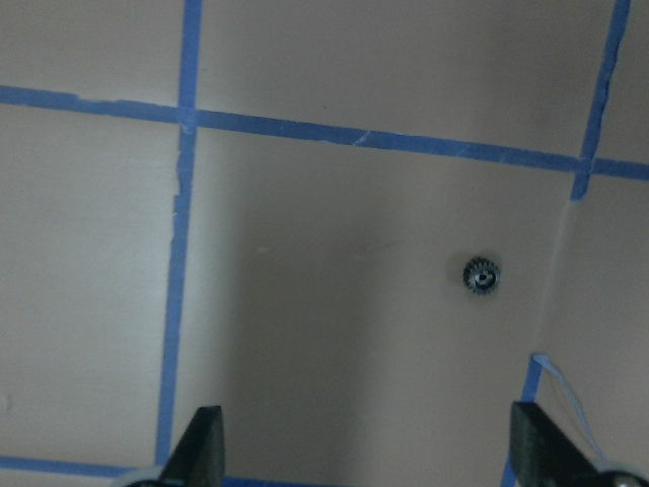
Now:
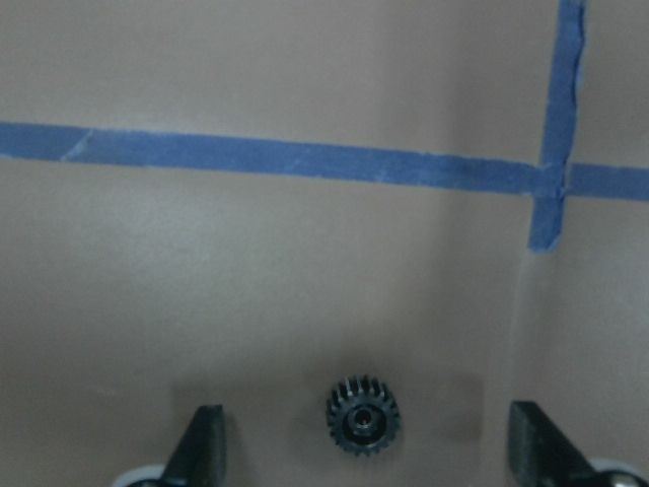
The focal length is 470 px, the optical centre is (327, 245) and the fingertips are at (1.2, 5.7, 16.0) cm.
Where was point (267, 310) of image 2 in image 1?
[439, 224]
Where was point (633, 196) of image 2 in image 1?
[626, 176]
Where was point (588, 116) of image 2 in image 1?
[606, 134]
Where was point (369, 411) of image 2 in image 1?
[485, 274]
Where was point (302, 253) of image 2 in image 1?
[460, 196]
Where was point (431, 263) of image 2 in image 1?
[521, 205]
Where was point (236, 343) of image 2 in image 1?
[423, 239]
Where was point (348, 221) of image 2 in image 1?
[483, 182]
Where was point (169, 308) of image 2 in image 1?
[392, 221]
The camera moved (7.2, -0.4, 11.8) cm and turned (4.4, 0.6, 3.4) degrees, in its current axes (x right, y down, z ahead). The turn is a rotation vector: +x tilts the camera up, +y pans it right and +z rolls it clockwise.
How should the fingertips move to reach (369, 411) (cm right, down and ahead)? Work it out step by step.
Same point in image 1: (485, 274)
Lens distortion: small
With the camera's turn undone = (485, 274) rotated by (-4.4, -0.6, -3.4) degrees = (483, 301)
Shift in x = 483 - 369 = 114 px
Pixels from centre = 483 - 327 = 156 px
Depth = (focal length * move right - pixels from centre * move ahead) / shift = (470 * 7.2 - 156 * 11.8) / 114 = (3384 - 1840.8) / 114 = 1543.2 / 114 = 13.5 cm
Right of the camera = (x - centre x) * depth / focal length = (369 - 327) * 13.5 / 470 = 1.2 cm
Down from the camera = (y - centre y) * depth / focal length = (411 - 245) * 13.5 / 470 = 4.8 cm
Offset = (right, down, depth) - fingertips = (1.2, 4.8, 13.5) - (1.2, 5.7, 16.0) = (0.0, -0.9, -2.5) cm
Between the fingers? maybe
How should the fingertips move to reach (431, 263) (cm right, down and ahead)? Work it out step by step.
Same point in image 1: (521, 205)
Lens distortion: small
With the camera's turn undone = (521, 205) rotated by (-4.4, -0.6, -3.4) degrees = (513, 230)
Shift in x = 513 - 431 = 82 px
Pixels from centre = 513 - 327 = 186 px
Depth = (focal length * move right - pixels from centre * move ahead) / shift = (470 * 7.2 - 186 * 11.8) / 82 = (3384 - 2194.8) / 82 = 1189.2 / 82 = 14.5 cm
Right of the camera = (x - centre x) * depth / focal length = (431 - 327) * 14.5 / 470 = 3.2 cm
Down from the camera = (y - centre y) * depth / focal length = (263 - 245) * 14.5 / 470 = 0.6 cm
Offset = (right, down, depth) - fingertips = (3.2, 0.6, 14.5) - (1.2, 5.7, 16.0) = (2.0, -5.1, -1.5) cm
Between the fingers? no
